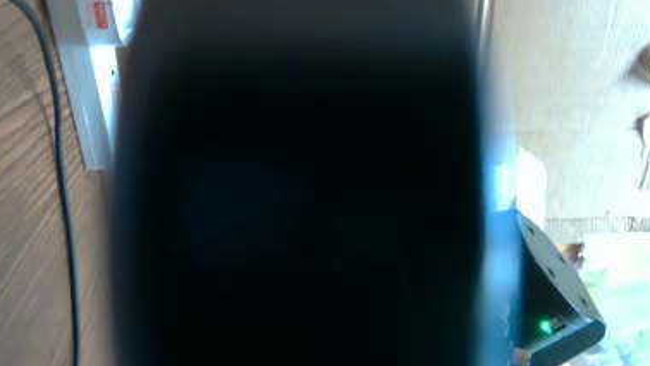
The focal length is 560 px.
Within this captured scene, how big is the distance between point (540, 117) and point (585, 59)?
0.353 feet

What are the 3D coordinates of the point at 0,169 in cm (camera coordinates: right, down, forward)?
(-18.4, -0.8, 31.2)

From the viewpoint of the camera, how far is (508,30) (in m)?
0.831

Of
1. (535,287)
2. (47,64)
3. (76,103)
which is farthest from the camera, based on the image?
(76,103)

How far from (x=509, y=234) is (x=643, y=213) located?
902 millimetres

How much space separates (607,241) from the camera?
1.028m

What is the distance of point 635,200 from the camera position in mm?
989

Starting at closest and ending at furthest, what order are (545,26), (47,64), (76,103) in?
(47,64)
(76,103)
(545,26)

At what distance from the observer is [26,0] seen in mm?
347

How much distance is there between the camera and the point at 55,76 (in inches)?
15.23

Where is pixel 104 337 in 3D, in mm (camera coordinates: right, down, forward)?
(-184, 129, 457)

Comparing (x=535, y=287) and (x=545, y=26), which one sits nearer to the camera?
(x=535, y=287)

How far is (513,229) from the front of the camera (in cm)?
25.0

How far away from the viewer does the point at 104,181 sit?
0.467 meters

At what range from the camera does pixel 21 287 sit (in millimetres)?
329

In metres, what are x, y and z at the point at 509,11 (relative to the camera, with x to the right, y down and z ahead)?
(0.267, -0.249, 0.818)

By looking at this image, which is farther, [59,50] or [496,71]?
[496,71]

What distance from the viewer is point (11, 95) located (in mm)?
326

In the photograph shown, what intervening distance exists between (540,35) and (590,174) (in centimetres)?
27.2

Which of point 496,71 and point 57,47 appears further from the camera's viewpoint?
point 496,71

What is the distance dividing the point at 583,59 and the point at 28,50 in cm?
78.1

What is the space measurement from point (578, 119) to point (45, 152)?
0.807 m

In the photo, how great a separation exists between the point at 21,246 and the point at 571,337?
305 millimetres
